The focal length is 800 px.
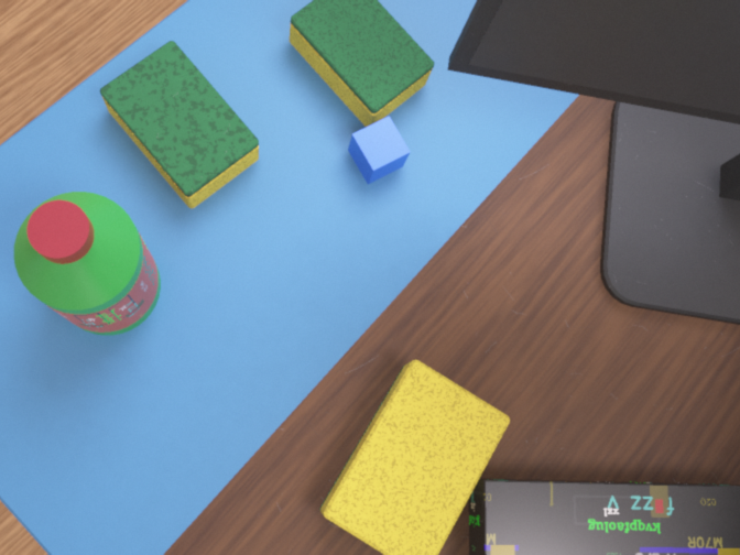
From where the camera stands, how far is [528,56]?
1.372 ft

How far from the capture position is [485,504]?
49.5cm

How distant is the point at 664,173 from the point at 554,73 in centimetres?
20.2

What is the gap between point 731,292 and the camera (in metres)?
0.58

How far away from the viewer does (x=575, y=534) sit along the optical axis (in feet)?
1.64

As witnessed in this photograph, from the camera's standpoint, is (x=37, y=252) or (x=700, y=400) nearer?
(x=37, y=252)

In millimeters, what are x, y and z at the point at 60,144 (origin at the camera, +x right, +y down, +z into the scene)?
(-214, -91, 546)

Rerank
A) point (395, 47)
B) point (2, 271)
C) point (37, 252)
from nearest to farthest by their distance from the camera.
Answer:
point (37, 252)
point (2, 271)
point (395, 47)

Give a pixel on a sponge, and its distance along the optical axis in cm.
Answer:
[181,123], 52.7 cm

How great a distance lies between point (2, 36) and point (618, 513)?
146.8cm

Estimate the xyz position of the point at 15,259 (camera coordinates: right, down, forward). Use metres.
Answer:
(-0.192, -0.010, 0.429)

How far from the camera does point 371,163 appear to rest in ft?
1.78

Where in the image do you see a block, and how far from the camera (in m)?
[378, 150], 0.545 m

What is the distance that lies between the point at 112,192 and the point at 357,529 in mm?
276

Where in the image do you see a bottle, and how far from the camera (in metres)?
(87, 263), 0.413 metres

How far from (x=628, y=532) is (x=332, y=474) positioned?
0.19 m

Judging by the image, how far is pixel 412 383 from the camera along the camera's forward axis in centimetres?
50.9

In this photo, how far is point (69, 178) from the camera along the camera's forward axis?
0.54 m

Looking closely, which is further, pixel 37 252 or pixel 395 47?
pixel 395 47

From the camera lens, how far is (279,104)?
57.4 cm
